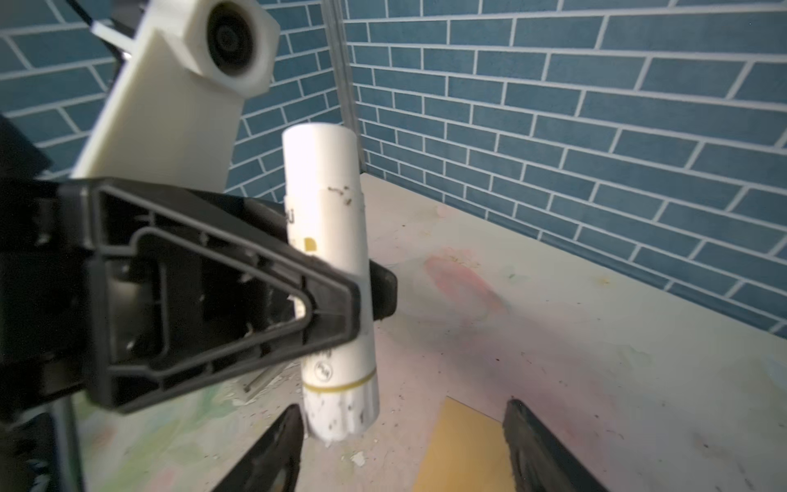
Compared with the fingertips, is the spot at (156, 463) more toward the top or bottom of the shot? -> Bottom
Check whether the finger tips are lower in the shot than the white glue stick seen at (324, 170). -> Yes
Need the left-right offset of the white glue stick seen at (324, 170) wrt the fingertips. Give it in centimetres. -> 2.1 cm left
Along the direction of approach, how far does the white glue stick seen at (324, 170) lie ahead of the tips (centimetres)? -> About 2.1 cm
